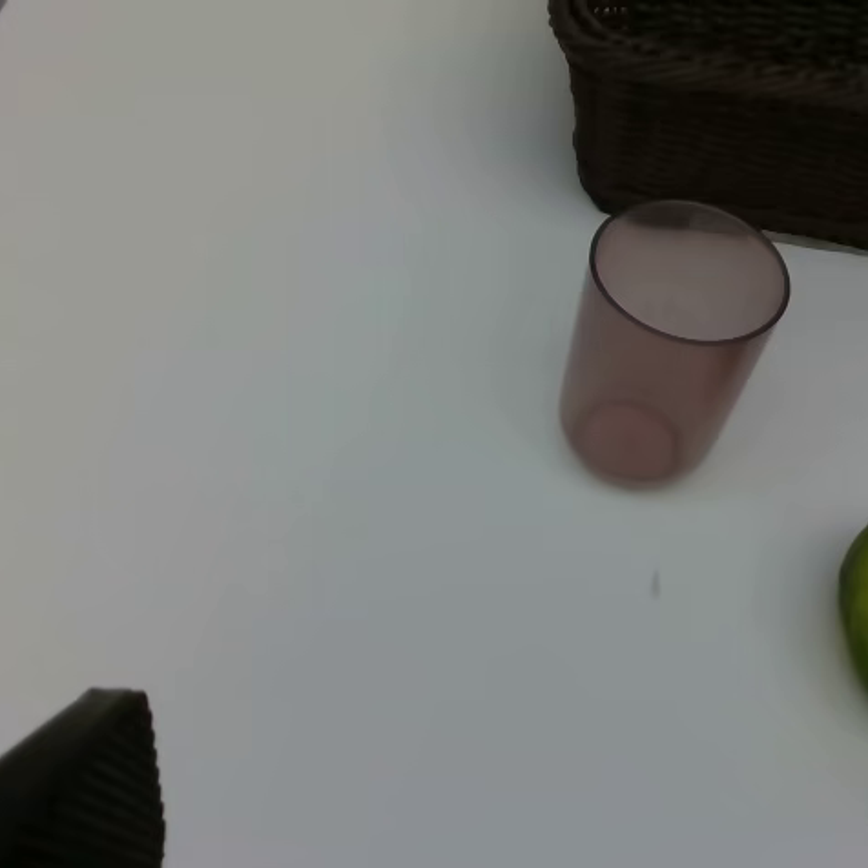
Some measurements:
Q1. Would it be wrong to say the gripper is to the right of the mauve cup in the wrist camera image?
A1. yes

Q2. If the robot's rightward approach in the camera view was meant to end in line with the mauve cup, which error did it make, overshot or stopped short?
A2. stopped short

